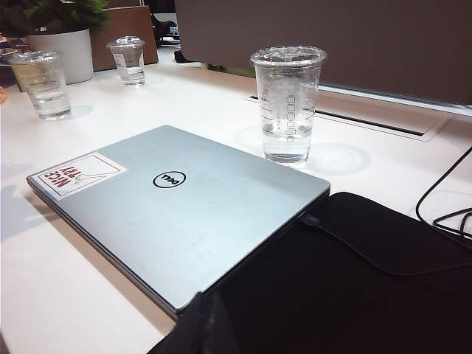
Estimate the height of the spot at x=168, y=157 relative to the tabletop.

It's 0.8 inches up.

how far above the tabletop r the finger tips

The drop is 5.8 inches.

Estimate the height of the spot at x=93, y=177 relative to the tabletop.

It's 0.8 inches up.

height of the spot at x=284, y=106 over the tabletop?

Its height is 3.6 inches.

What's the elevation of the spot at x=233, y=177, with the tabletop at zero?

It's 0.8 inches up.

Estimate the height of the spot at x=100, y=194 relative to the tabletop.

It's 0.8 inches up.

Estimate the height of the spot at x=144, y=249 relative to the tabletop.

It's 0.8 inches up.

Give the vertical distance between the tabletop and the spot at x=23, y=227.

Its height is 0.0 inches.

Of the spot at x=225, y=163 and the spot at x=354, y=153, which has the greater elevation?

The spot at x=225, y=163 is higher.

